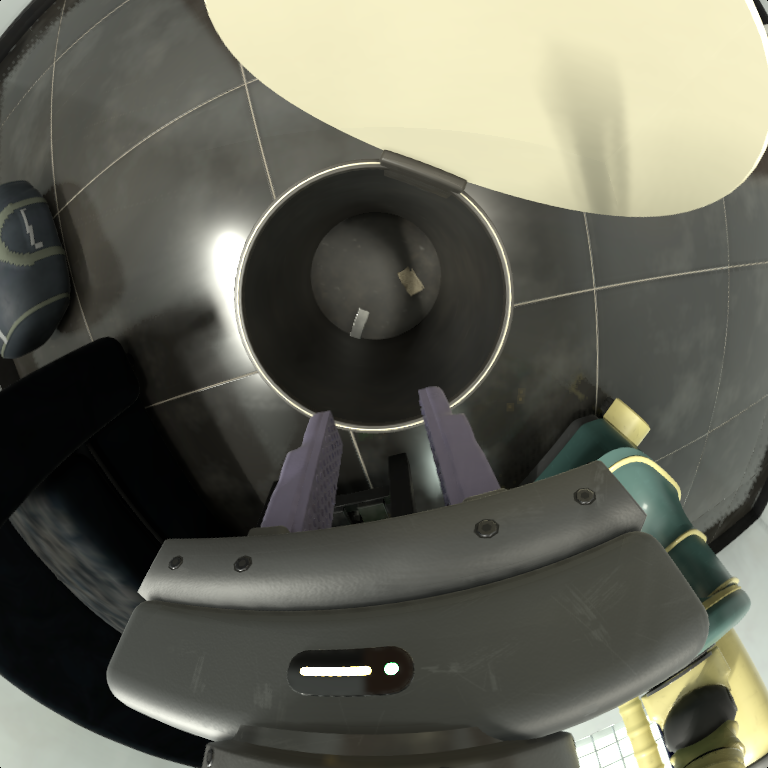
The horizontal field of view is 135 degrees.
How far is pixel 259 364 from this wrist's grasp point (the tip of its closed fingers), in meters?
0.177

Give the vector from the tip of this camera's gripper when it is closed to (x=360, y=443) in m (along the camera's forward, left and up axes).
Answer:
(0.577, 0.051, -0.118)

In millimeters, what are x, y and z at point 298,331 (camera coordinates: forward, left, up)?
(421, 114, 70)

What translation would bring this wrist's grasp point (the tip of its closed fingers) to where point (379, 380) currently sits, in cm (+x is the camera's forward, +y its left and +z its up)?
(26.8, 0.3, 2.1)

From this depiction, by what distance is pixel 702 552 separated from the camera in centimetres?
32.8

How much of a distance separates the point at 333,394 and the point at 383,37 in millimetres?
324

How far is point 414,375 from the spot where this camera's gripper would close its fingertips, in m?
0.260

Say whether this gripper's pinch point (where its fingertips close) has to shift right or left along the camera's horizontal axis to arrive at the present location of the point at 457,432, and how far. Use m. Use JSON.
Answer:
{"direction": "right", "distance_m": 0.027}

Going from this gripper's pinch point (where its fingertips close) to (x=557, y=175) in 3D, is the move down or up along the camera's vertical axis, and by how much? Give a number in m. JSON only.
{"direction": "up", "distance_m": 0.137}

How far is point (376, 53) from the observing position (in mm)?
89

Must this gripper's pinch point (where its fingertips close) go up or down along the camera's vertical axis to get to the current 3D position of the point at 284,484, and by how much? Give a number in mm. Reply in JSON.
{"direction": "down", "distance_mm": 18}

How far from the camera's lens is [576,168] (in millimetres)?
126

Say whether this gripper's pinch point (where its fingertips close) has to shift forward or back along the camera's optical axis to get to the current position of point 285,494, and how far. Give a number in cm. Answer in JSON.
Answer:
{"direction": "back", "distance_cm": 5.4}

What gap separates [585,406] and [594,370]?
3.77 inches

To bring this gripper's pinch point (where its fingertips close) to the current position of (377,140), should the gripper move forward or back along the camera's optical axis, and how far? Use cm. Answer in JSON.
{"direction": "forward", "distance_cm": 3.9}

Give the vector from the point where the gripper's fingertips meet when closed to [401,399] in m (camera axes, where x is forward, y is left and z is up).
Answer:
(0.209, -0.022, -0.001)

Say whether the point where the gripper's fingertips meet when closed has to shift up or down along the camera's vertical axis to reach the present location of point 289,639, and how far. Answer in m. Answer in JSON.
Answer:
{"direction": "down", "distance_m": 0.025}

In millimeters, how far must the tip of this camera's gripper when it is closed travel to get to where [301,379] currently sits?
211

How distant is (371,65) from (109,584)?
834 millimetres

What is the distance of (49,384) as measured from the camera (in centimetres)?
34.2
